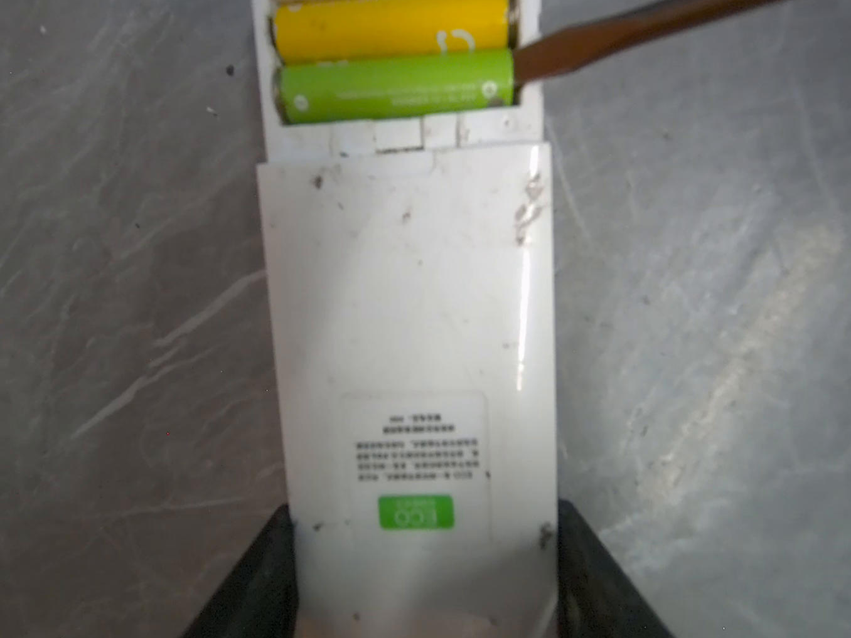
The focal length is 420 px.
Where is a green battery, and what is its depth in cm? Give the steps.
Location: (385, 88)
Endpoints: (275, 97), (512, 78)
Apparent size = √((512 - 275)² + (97 - 78)²) = 238 px
True size ≈ 4.4 cm
Depth = focal length · true size / apparent size = 420 · 4.4 / 238 = 7.8 cm
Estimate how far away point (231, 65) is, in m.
0.10
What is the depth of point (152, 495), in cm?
12.0
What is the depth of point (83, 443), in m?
0.12
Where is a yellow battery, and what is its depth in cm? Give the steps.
Location: (456, 20)
Endpoints: (274, 37), (509, 14)
Apparent size = √((509 - 274)² + (37 - 14)²) = 236 px
True size ≈ 4.5 cm
Depth = focal length · true size / apparent size = 420 · 4.5 / 236 = 8.0 cm
